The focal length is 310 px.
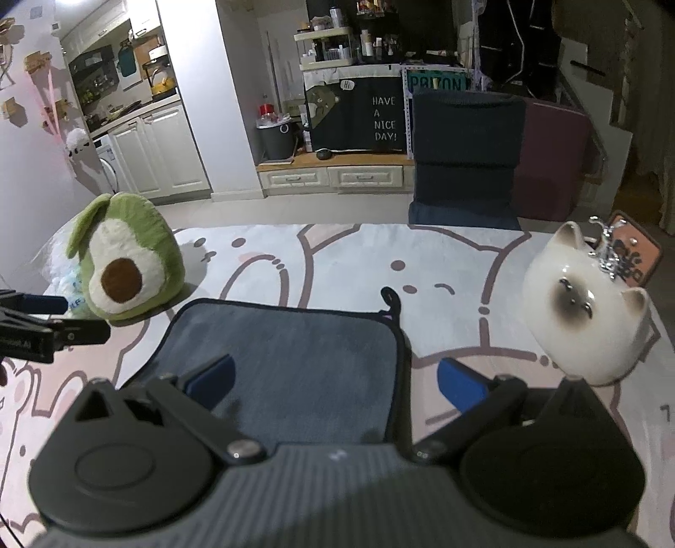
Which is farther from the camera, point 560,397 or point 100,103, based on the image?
point 100,103

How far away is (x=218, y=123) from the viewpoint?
180.7 cm

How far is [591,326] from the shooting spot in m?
0.219

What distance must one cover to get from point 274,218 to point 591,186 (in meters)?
2.203

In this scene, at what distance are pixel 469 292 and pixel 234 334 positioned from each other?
0.288 metres

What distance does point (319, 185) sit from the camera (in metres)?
2.052

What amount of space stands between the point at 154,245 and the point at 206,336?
150mm

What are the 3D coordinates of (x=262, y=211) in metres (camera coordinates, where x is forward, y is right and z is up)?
(2.056, -0.514, 0.507)

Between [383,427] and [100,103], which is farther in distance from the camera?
[100,103]

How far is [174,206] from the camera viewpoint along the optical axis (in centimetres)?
237.7

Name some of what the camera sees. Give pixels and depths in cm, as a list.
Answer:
- white cat-shaped pot (587, 308): 22.4 cm

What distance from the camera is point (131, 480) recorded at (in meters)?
0.039

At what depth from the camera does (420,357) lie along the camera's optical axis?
313 mm

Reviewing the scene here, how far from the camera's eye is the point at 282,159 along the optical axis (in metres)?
2.029

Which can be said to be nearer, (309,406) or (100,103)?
(309,406)

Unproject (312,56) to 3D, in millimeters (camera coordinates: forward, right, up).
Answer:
(1518, -153, 1384)

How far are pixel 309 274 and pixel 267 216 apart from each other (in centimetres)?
170.7

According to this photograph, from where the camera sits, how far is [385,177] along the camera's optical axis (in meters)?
1.921
